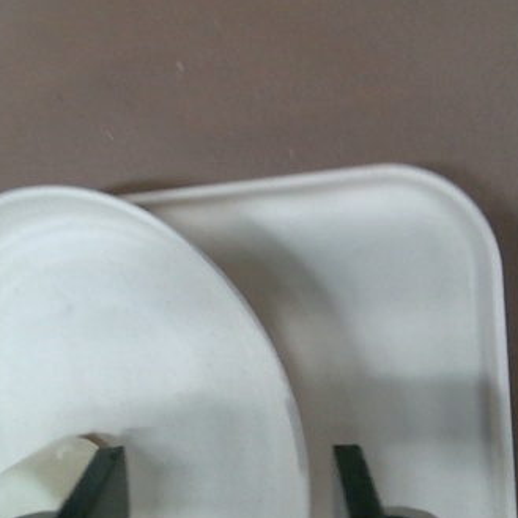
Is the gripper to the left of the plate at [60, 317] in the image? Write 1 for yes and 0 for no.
0
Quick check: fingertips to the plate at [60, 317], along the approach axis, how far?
9.3 centimeters from the fingertips.
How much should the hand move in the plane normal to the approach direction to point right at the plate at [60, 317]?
The gripper should go 7.5 centimeters to the left and 2.3 centimeters up.
